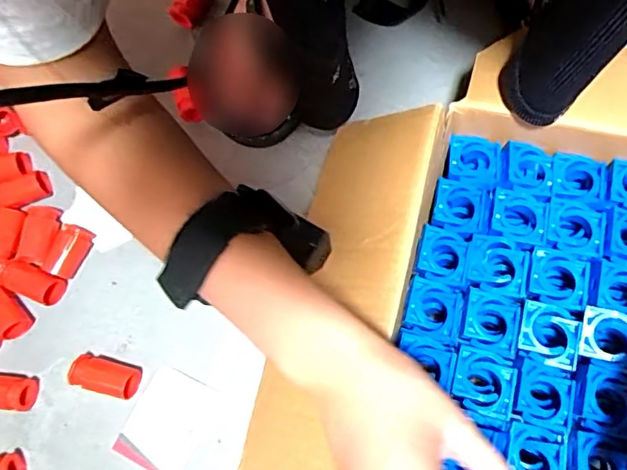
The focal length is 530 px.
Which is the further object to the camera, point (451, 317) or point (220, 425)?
point (220, 425)

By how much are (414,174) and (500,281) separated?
9.4 cm

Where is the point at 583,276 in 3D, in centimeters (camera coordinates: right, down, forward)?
(18.4, 2.8, 33.6)

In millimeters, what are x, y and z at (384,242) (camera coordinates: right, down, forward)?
(48, 5, 344)

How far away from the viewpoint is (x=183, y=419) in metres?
0.414

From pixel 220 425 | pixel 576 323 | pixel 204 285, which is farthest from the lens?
pixel 220 425

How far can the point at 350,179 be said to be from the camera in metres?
0.394

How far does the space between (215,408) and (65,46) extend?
0.267 meters

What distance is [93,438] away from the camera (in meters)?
0.423

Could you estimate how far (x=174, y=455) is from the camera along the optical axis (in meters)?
0.406

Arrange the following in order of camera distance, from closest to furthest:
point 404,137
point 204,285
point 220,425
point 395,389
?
point 395,389 < point 204,285 < point 404,137 < point 220,425

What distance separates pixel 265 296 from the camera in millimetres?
267

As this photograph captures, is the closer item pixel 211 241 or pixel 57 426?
pixel 211 241

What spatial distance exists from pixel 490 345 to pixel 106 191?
24.8 cm

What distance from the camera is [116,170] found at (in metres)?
0.276

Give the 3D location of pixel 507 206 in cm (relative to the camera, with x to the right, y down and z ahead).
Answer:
(14.0, -2.1, 36.3)

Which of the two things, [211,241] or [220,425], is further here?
[220,425]

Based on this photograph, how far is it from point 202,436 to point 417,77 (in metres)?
0.360

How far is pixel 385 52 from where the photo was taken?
50.1 cm

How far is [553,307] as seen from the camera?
336mm

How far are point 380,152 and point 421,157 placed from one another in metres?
0.039

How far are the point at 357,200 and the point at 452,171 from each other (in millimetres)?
76

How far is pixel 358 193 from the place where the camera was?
0.378 meters
